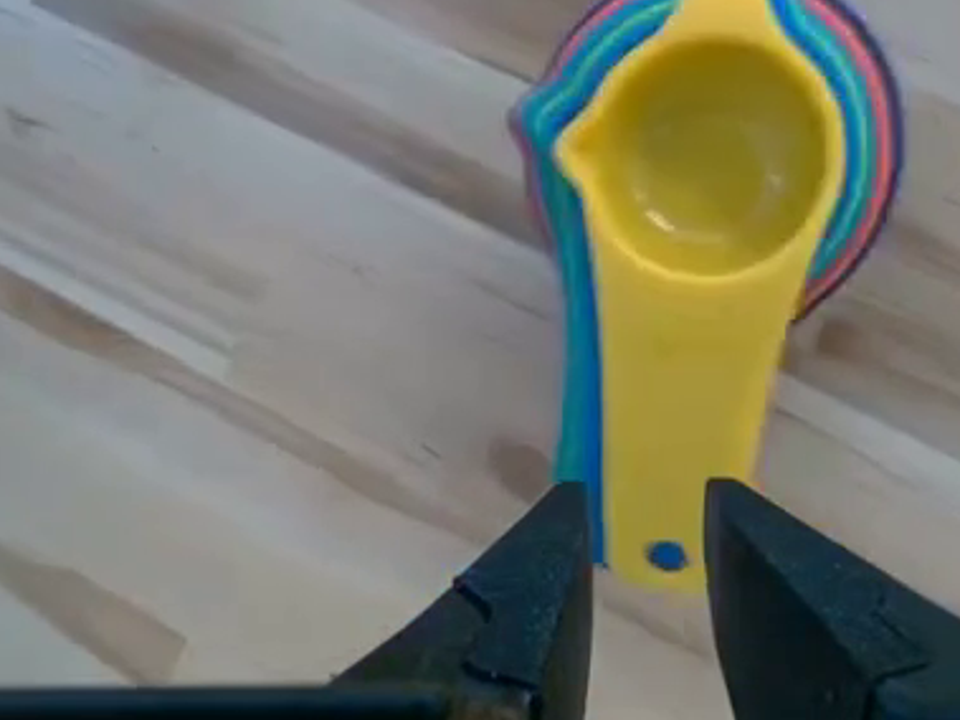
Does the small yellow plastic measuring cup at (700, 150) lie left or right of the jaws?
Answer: right
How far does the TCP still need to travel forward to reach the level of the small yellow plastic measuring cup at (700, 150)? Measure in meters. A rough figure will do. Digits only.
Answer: 0.09
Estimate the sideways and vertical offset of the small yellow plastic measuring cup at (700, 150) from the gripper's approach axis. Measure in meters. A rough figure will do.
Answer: 0.02 to the right, 0.04 up
